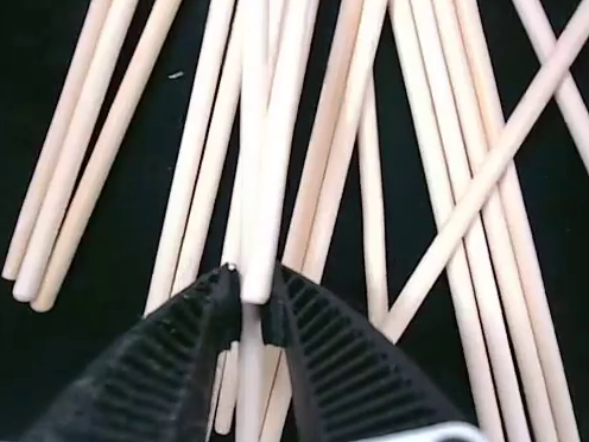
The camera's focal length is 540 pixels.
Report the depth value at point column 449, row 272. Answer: Maybe 14.6 cm.
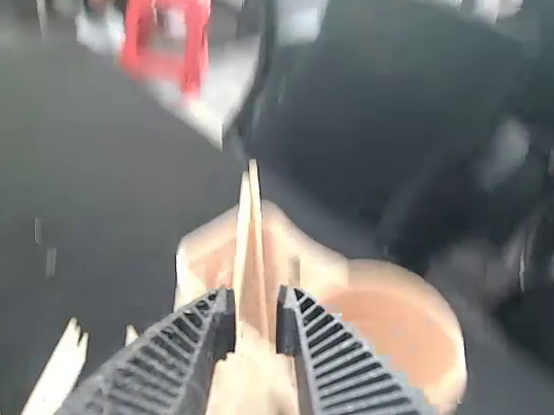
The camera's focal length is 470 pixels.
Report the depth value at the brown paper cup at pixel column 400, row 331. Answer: Maybe 25.8 cm.
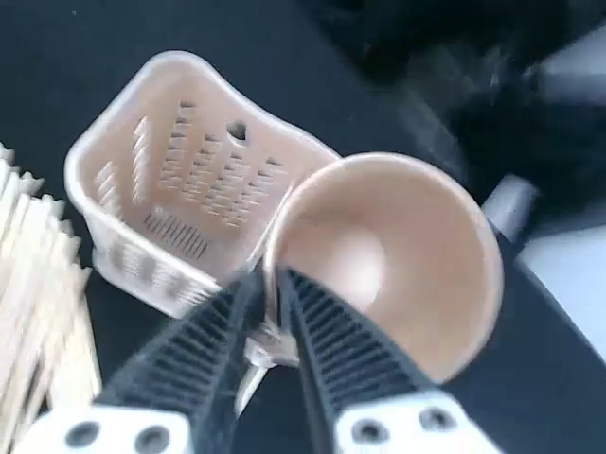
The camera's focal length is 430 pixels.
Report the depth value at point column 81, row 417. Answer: Maybe 7.7 cm.
